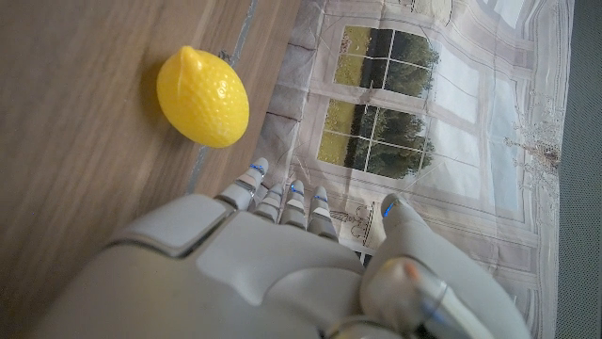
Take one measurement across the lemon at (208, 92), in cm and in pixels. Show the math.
Actual size ≈ 5.5 cm
Endpoints: (174, 127), (233, 69)
Apparent size = √((233 − 174)² + (127 − 69)²) = 83 px
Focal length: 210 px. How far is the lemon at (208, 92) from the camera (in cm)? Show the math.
Depth = focal length × actual size / apparent size = 210 × 5.5 / 83 = 13.9 cm
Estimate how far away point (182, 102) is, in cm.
13.1
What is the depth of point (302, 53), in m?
0.54
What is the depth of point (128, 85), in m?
0.12
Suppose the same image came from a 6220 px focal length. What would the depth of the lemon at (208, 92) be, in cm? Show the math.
Depth = focal length × actual size / apparent size = 6220 × 5.5 / 83 = 412.2 cm
